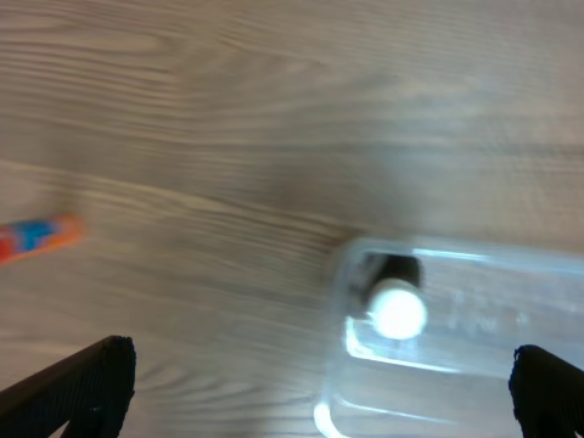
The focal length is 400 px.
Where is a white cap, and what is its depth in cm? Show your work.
Pixel: (397, 308)
Endpoints: (397, 279), (397, 338)
Apparent span = 338 - 279 = 59 px
Physical span ≈ 3.3 cm
Depth = focal length · physical span / apparent span = 400 · 3.3 / 59 = 22.4 cm
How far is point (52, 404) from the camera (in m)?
0.068
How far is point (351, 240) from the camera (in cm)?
33.1
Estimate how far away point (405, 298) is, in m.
0.215
